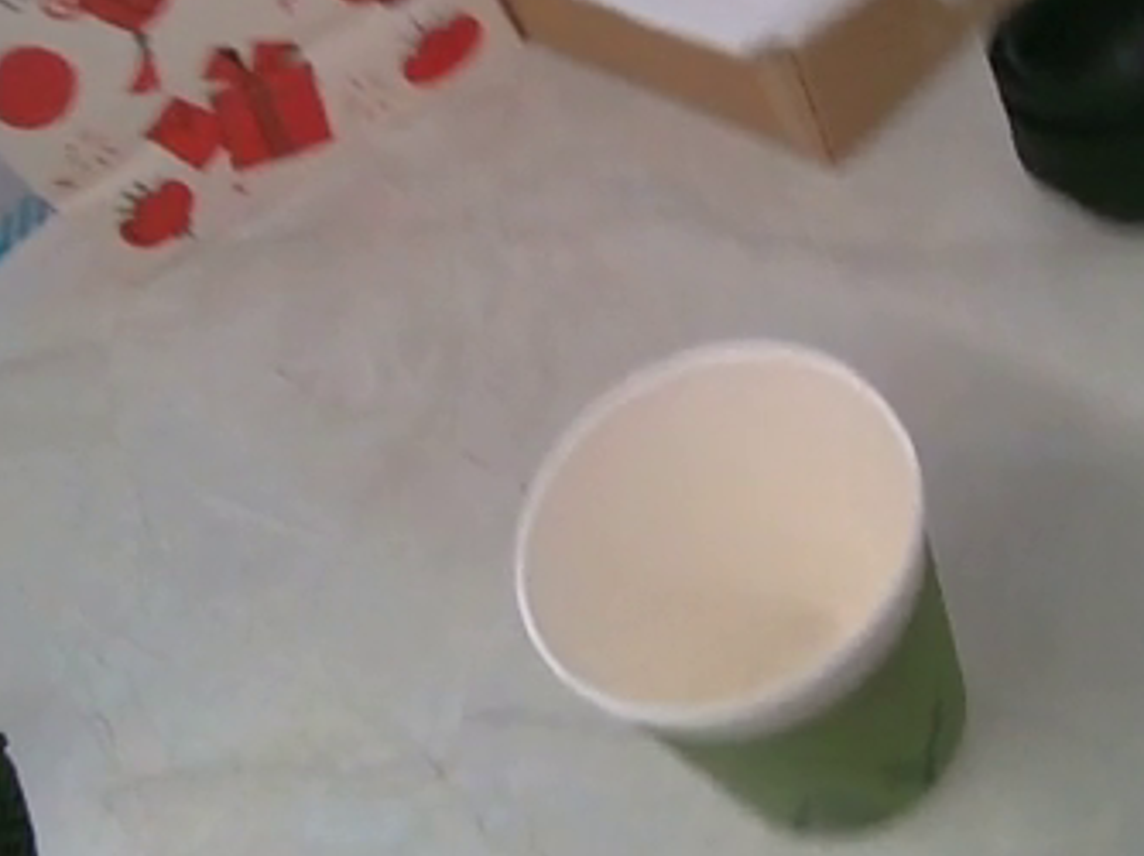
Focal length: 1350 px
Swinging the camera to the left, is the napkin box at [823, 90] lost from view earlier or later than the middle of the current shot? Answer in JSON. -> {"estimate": "earlier"}
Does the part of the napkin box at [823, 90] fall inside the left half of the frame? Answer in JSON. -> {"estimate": "no"}
